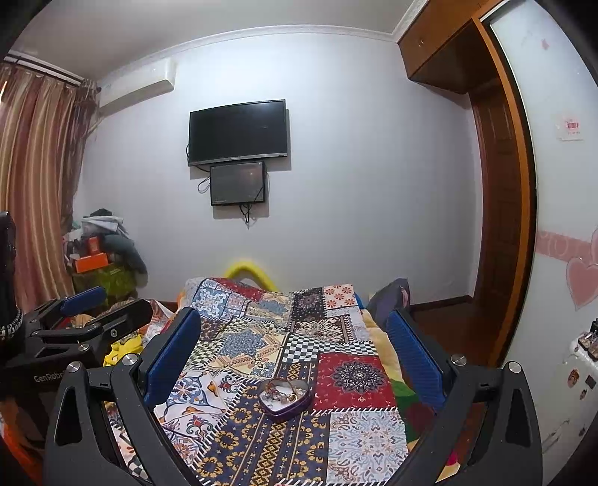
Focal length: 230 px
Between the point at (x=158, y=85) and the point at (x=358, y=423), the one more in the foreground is the point at (x=358, y=423).
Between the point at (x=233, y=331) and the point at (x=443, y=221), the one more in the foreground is the point at (x=233, y=331).
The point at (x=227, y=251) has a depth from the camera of 1.68 m.
